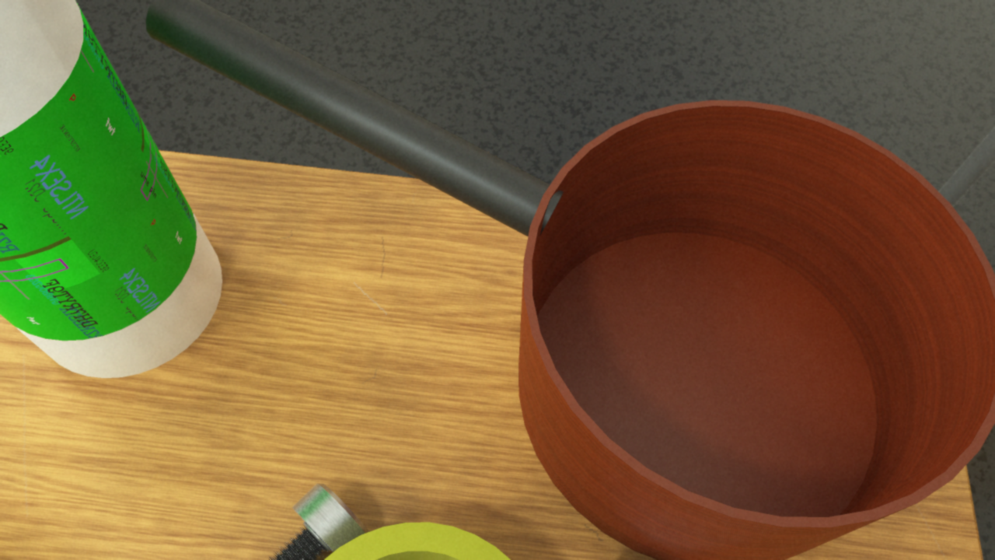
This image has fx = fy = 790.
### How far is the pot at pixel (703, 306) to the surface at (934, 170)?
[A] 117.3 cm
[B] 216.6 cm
[A] 117.3 cm

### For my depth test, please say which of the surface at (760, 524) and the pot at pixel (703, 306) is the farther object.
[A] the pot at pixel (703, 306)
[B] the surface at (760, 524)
[A] the pot at pixel (703, 306)

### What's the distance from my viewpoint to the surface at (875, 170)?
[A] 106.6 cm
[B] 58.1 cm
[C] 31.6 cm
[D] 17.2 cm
[C] 31.6 cm

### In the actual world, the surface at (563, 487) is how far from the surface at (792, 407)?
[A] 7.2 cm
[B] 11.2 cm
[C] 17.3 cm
[B] 11.2 cm

